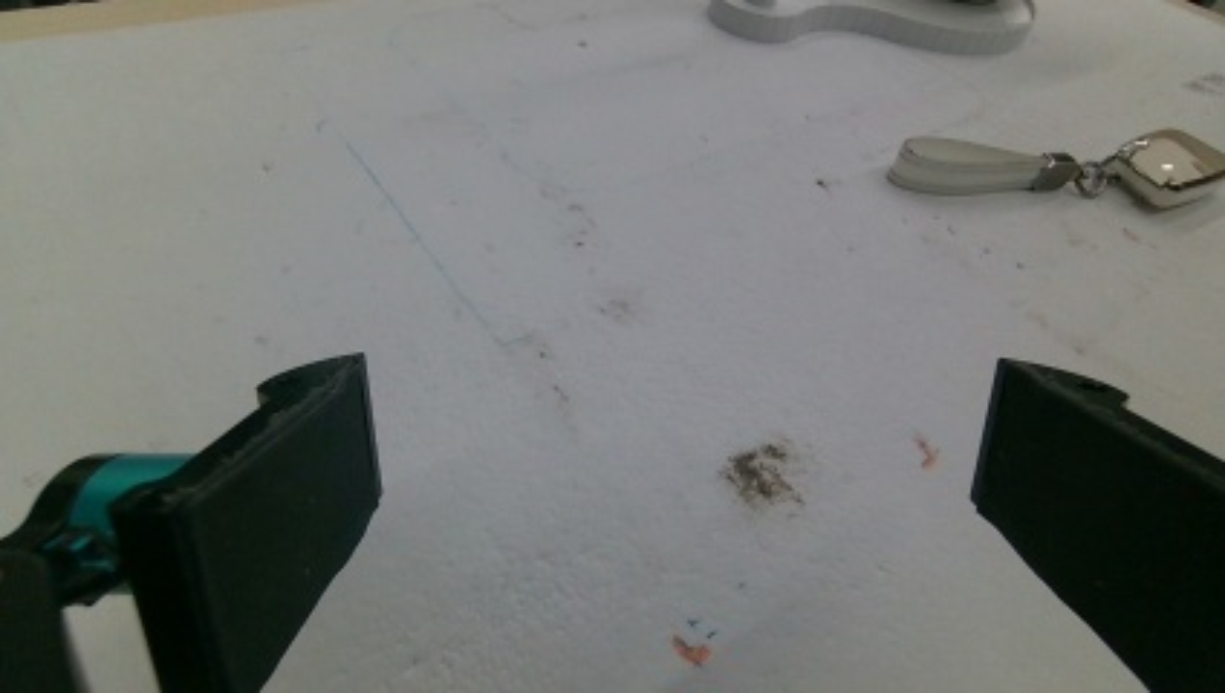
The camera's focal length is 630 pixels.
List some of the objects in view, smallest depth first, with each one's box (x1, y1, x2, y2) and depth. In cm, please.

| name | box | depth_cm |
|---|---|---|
| white strap | [887, 139, 1081, 196] | 28.4 |
| beige strap keychain | [890, 130, 1225, 208] | 29.8 |

